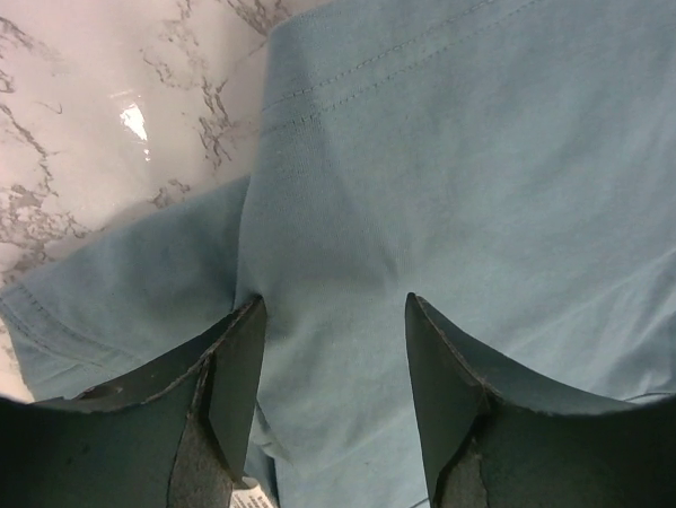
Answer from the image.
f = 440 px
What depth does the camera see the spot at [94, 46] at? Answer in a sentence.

I'd say 11.3 cm.

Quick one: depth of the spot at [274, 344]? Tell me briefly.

Approximately 15.8 cm.

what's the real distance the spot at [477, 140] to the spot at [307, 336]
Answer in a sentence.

It's about 9.0 cm.

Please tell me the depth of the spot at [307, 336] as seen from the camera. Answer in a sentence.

I'd estimate 16.0 cm.

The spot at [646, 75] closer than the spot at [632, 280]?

yes

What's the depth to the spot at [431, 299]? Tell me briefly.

17.1 cm, roughly.

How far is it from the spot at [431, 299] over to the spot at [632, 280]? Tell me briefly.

approx 9.8 cm

